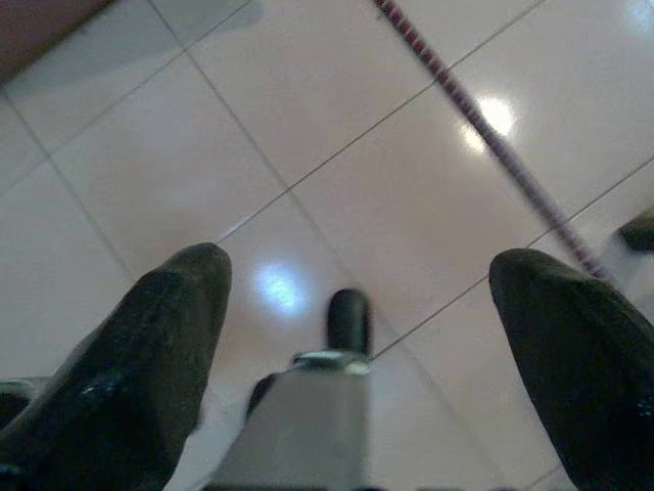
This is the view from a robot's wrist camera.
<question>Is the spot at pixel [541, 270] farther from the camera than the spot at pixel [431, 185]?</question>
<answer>No.</answer>
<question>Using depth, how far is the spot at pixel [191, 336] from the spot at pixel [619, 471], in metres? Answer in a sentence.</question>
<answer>distance from the spot at pixel [191, 336] to the spot at pixel [619, 471] is roughly 0.073 meters</answer>
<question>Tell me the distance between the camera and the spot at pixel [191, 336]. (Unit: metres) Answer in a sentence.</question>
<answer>From the viewpoint of this photo, the spot at pixel [191, 336] is 0.075 meters away.</answer>
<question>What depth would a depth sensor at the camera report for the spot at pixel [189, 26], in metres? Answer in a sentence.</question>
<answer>The distance between the camera and the spot at pixel [189, 26] comes out to 0.689 meters.</answer>
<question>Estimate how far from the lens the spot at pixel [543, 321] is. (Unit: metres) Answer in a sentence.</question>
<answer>The distance between the lens and the spot at pixel [543, 321] is 0.080 meters.</answer>
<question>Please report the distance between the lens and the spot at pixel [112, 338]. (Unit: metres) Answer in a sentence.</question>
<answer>The estimated depth of the spot at pixel [112, 338] from the camera is 0.062 meters.</answer>
